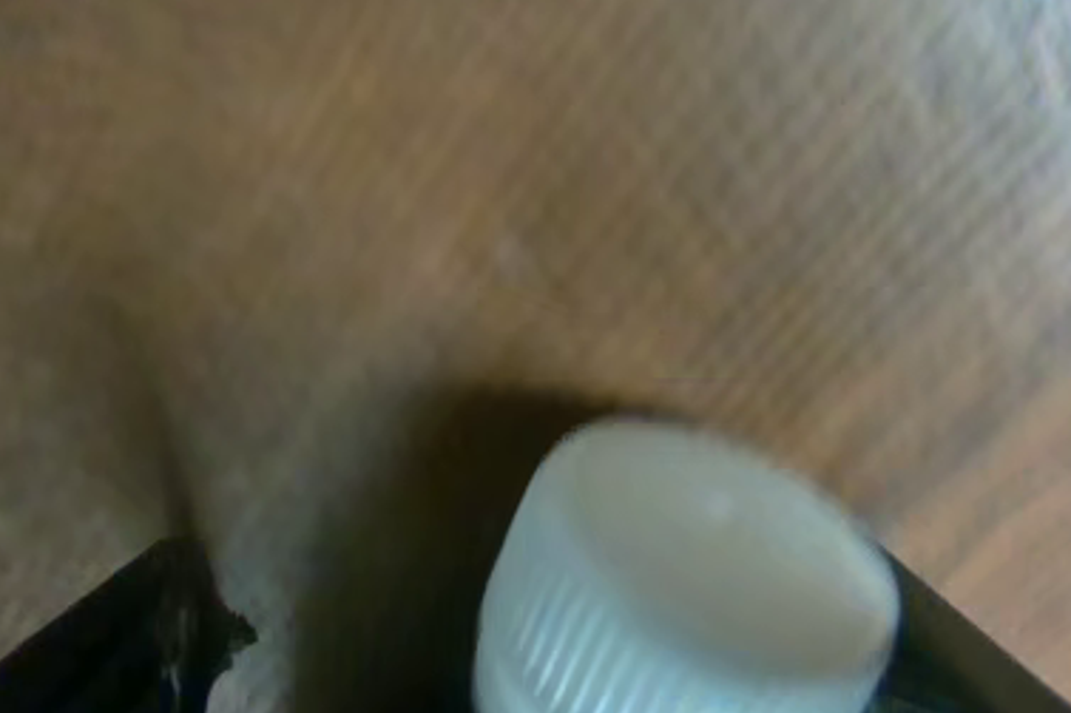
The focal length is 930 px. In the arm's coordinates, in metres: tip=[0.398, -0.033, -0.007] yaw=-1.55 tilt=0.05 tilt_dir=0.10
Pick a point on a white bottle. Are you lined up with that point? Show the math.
White bottle: at (688, 623)
Where the gripper would land: (467, 567)
Error right in the image ≈ 0.017 m
Error up in the image ≈ 0.013 m, after correcting for the viewing angle (in raw pixels, the point is below the landing spot)
Image right, in the arm's axes = (cos(yaw), sin(yaw)) = (cos(-1.55), sin(-1.55)) = (0.021, -1.000)
Image up, in the arm's axes = (-sin(yaw), cos(yaw)) = (1.000, 0.021)
Move = error right × image right + error up × image up = 0.017 × (0.021, -1.000) + 0.013 × (1.000, 0.021) = (0.013, -0.017) m
Target = tip + move = (0.398, -0.033) + (0.013, -0.017) = (0.411, -0.050) m
Length of the move = √(0.013² + (-0.017)²) = 0.021 m
Lined up (within 0.02 m)? 0.021 ≥ 0.02, so no
